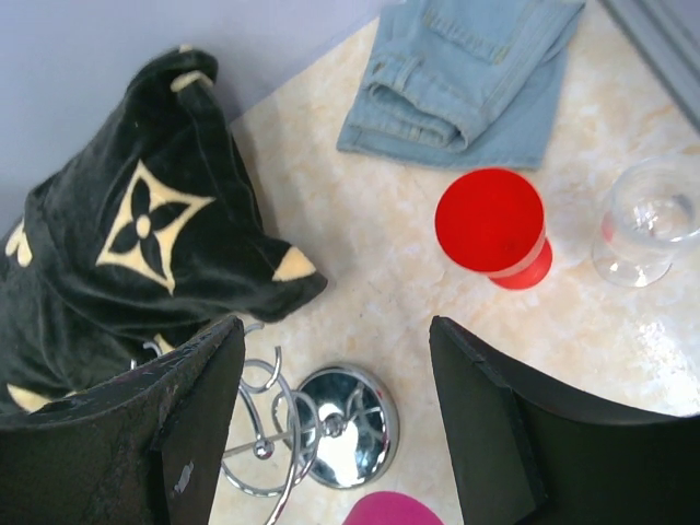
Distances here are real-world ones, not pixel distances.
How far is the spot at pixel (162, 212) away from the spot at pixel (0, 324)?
My estimate is 29.4 centimetres.
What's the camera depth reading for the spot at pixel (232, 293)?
That's 47.8 centimetres.
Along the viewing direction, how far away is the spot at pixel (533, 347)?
44.9 centimetres or so.
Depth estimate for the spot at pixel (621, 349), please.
Close to 41.3 centimetres.
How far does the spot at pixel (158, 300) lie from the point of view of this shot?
Estimated at 49.2 centimetres.
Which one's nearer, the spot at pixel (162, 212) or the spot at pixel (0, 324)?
Looks like the spot at pixel (162, 212).
